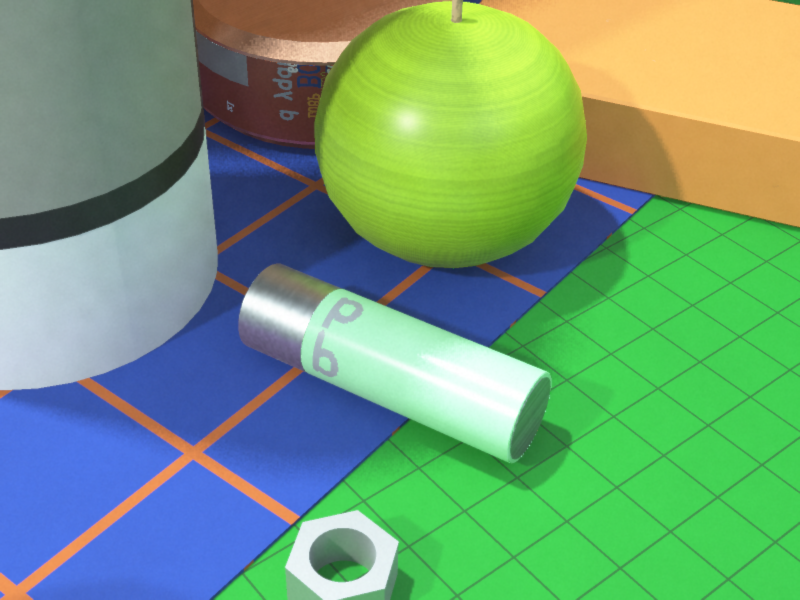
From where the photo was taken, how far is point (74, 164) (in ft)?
0.77

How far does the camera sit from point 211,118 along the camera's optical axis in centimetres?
35.8

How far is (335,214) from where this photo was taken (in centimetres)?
32.1

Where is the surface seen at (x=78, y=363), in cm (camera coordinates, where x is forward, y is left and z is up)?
(26.5, 7.3, -1.4)

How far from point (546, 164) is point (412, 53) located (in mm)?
40

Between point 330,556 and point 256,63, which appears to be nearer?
point 330,556

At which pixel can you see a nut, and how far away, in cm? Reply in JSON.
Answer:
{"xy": [342, 546], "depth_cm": 22.9}

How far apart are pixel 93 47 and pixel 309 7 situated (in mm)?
126

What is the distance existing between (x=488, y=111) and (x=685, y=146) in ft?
0.27

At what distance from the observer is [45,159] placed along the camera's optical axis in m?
0.23

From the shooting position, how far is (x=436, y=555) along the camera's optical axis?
23.3 centimetres

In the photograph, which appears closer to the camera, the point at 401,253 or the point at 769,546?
the point at 769,546

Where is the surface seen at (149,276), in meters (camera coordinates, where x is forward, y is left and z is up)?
(0.264, 0.057, 0.005)

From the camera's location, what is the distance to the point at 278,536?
23.5 cm

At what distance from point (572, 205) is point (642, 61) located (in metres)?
0.05

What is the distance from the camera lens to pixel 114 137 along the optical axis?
238 mm

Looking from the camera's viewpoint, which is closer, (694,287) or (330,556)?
(330,556)

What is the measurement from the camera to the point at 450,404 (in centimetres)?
24.4
